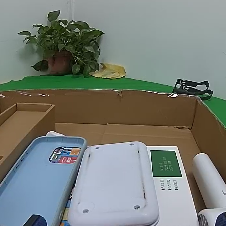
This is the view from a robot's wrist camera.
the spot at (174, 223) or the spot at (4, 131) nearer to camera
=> spot at (174, 223)
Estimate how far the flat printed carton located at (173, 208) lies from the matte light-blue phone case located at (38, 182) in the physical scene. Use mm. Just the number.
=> 136
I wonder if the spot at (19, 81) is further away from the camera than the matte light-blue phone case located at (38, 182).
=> yep
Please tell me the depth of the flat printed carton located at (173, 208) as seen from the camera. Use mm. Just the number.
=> 157
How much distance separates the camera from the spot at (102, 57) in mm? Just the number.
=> 1214
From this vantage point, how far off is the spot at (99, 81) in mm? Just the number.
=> 1002
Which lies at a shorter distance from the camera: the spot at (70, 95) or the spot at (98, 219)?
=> spot at (98, 219)
